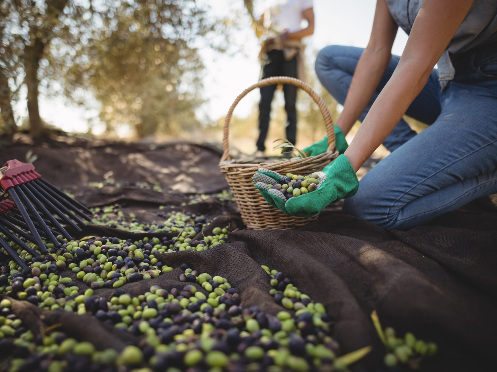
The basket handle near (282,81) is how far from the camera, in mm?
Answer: 926 mm
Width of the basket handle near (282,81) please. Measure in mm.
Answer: 273 mm
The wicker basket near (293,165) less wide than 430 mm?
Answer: yes
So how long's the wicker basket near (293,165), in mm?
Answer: 405 mm
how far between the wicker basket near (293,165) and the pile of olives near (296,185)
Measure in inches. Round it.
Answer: 3 in
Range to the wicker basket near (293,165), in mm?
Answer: 820 mm
